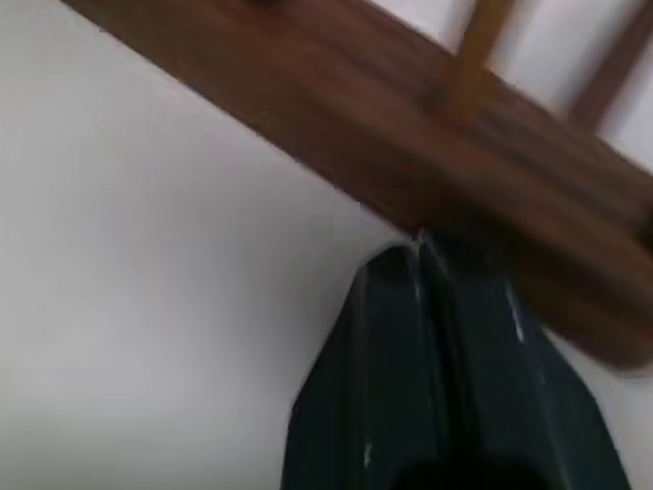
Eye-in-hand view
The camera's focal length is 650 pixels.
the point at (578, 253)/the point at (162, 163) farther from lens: The point at (162, 163).
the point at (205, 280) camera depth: 0.102 m.
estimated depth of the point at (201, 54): 0.114 m.
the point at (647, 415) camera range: 0.099 m.
